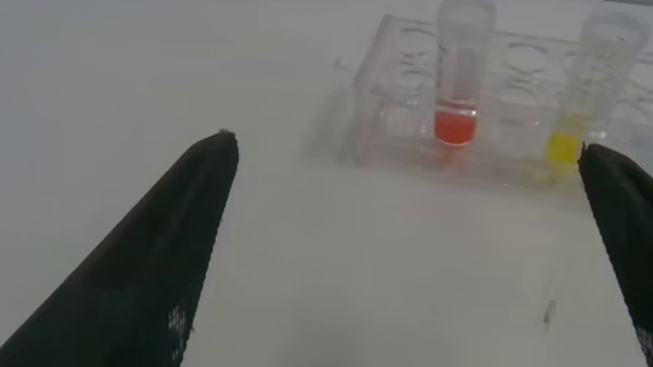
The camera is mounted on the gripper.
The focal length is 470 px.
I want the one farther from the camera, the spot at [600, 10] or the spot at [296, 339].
the spot at [600, 10]
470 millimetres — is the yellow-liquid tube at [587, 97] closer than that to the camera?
yes
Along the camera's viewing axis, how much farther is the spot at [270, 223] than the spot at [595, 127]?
59 millimetres
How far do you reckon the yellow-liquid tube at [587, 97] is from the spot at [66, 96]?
412 millimetres
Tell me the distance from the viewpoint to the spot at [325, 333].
266 millimetres
